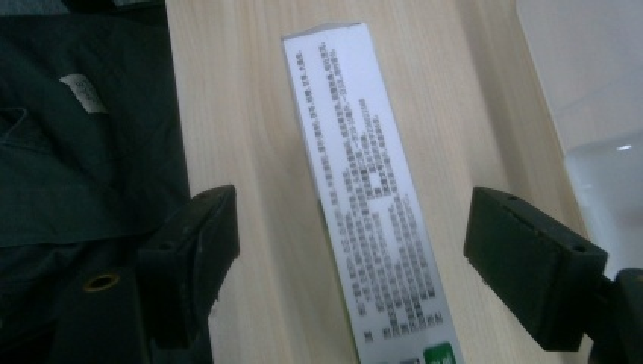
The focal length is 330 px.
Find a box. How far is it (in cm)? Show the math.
Location: (364, 205)
Edge pixels: (323, 212), (414, 189)
Size in the image = √((414 − 323)² + (212 − 189)²) = 94 px
Physical size ≈ 2.7 cm
Depth = focal length × physical size ÷ size in the image = 330 × 2.7 ÷ 94 = 9.5 cm
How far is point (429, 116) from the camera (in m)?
0.195
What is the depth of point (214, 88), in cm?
20.0
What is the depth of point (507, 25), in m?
0.202
